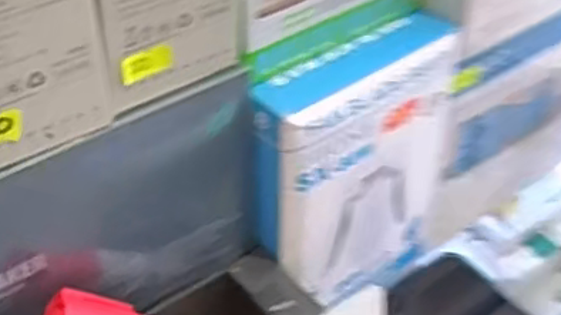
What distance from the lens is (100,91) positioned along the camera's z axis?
0.957ft

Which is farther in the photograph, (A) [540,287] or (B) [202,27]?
(A) [540,287]

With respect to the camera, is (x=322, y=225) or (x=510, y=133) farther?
(x=510, y=133)

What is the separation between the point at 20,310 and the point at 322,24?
0.181 metres

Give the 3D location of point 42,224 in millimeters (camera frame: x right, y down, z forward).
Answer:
(-161, 45, 533)

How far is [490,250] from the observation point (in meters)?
0.747

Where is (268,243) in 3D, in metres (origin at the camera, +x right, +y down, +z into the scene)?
(-0.006, 0.042, 0.393)

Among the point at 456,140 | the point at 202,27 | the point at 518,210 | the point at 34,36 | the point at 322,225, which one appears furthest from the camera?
the point at 518,210

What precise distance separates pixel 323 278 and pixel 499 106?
0.479 feet

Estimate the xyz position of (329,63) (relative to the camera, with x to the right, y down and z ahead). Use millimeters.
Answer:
(23, -43, 364)

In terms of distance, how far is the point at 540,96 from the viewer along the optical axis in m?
0.489

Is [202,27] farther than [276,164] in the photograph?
No

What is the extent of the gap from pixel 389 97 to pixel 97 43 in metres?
0.150

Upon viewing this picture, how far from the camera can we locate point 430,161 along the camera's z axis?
0.444 metres

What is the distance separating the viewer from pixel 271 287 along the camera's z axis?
388 millimetres

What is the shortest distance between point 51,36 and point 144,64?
0.141 feet

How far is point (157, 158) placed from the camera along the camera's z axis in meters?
0.549

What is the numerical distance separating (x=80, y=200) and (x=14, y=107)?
27.8 centimetres

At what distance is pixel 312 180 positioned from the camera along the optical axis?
368 mm

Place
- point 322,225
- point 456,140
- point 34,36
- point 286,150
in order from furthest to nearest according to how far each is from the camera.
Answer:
point 456,140, point 322,225, point 286,150, point 34,36

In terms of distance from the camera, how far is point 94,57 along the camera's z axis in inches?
11.07

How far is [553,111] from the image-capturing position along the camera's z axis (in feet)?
1.672
